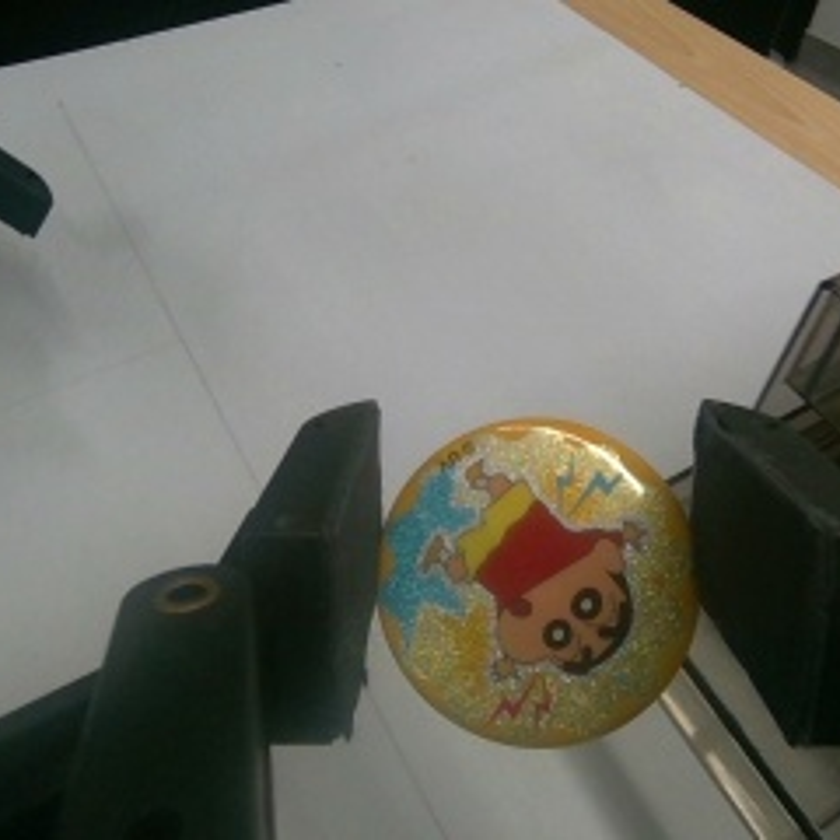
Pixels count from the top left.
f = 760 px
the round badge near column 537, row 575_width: 0.035 meters
